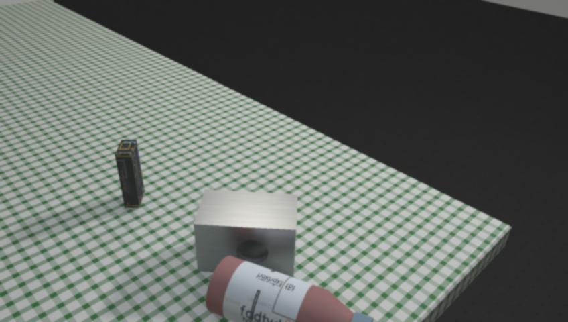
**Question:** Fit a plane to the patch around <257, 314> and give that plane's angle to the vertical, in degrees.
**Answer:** ~21°

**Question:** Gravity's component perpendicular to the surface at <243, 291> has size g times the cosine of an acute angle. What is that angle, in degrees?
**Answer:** ~38°

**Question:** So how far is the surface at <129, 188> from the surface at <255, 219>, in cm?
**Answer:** ~15.6 cm

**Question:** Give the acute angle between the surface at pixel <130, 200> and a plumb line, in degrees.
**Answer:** ~0°

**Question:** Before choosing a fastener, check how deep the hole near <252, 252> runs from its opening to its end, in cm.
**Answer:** ~0.6 cm

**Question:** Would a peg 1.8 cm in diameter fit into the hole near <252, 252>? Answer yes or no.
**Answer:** yes

